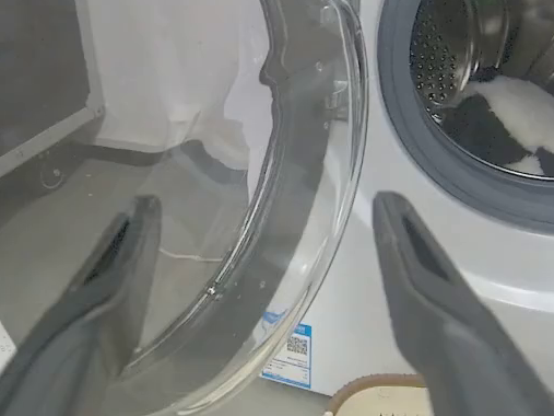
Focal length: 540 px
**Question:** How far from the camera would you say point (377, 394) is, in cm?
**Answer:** Looks like 56.6cm.

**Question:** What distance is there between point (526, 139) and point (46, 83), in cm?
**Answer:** I'd say 58.9cm.

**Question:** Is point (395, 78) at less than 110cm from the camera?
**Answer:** yes

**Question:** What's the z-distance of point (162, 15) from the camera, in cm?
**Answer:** Roughly 25.7cm from the viewpoint.

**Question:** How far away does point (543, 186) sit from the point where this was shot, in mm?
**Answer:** Point (543, 186) sits about 535mm away.

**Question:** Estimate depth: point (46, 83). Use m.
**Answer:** About 0.232m from the camera.

